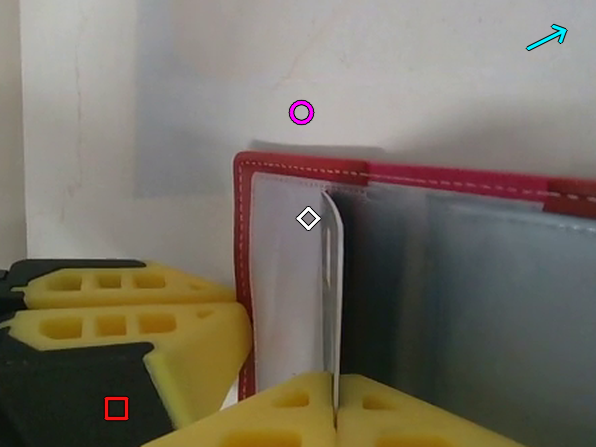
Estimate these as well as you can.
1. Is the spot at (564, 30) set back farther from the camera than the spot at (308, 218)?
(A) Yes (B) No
B
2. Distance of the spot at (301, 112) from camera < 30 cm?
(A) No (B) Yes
B
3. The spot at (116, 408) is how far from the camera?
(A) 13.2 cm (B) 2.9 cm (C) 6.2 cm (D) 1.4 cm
A
